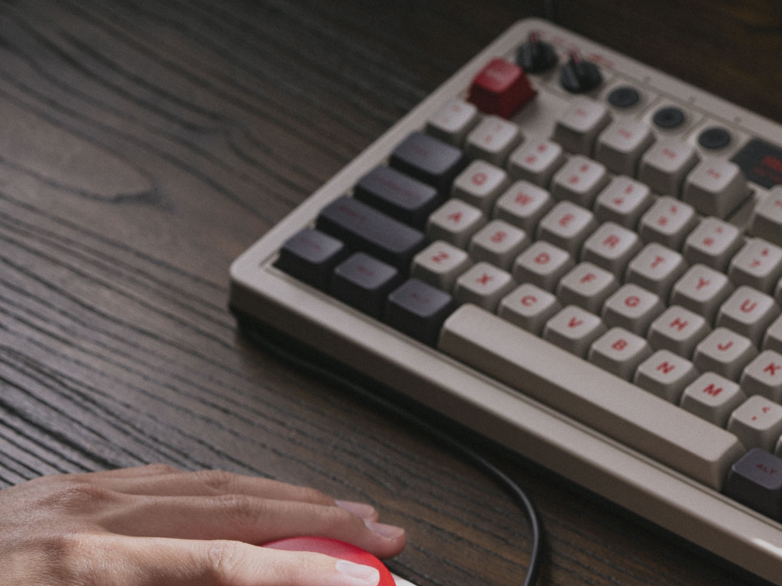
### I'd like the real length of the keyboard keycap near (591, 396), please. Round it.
10 centimetres

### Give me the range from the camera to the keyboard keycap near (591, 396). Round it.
73 centimetres

